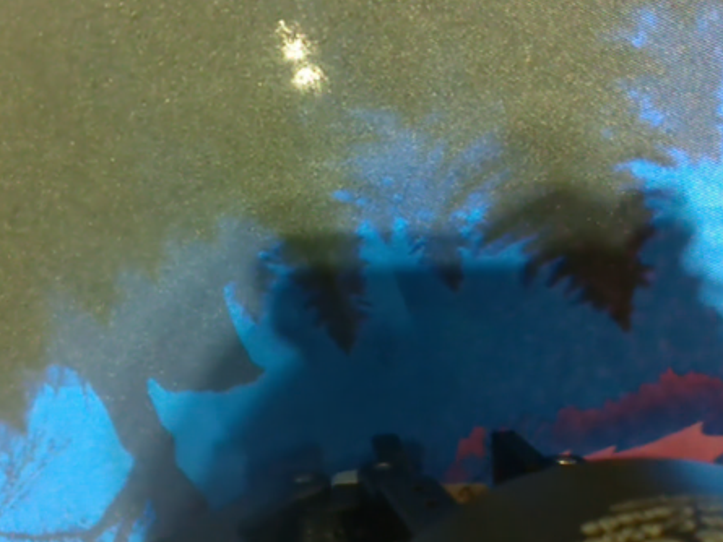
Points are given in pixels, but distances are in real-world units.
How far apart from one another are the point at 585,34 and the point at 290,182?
100 millimetres

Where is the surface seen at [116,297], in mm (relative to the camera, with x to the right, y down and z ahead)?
(-76, 8, 225)

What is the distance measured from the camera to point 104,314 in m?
0.23

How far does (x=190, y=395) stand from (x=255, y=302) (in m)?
0.04

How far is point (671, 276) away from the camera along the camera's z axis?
0.24m

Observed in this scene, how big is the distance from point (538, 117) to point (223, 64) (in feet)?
0.32

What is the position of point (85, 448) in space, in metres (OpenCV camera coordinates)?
(-0.088, 0.057, 0.231)

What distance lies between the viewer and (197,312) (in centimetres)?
22.8

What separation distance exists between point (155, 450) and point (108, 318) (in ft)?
0.15

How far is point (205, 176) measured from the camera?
22.3 centimetres

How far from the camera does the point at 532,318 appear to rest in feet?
0.79

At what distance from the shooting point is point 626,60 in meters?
0.23

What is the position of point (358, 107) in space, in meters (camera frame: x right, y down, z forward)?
(-0.001, -0.050, 0.225)

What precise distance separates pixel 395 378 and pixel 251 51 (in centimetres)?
11.2

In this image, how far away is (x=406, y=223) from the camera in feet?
0.76

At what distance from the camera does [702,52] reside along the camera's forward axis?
0.764 feet

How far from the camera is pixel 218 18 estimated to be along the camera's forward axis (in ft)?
0.71

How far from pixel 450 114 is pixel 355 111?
0.097ft
